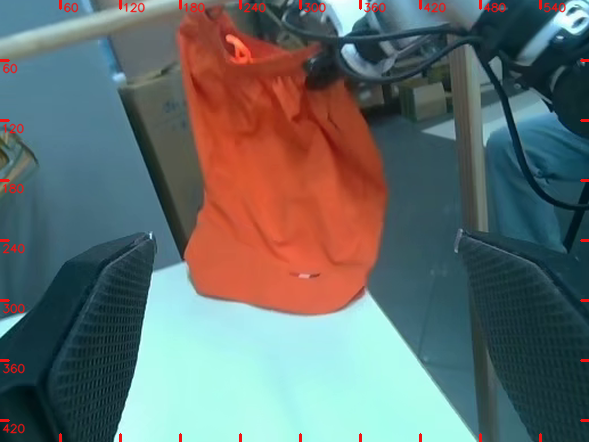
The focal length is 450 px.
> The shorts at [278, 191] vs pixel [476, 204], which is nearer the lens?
the shorts at [278, 191]
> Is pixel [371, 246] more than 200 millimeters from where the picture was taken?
yes
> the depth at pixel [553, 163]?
about 1035 millimeters
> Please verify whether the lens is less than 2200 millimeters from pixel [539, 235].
yes
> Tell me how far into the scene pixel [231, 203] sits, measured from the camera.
about 525 millimeters
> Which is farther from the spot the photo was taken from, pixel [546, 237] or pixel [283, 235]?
pixel [546, 237]
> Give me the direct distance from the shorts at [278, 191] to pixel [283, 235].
about 50 millimeters
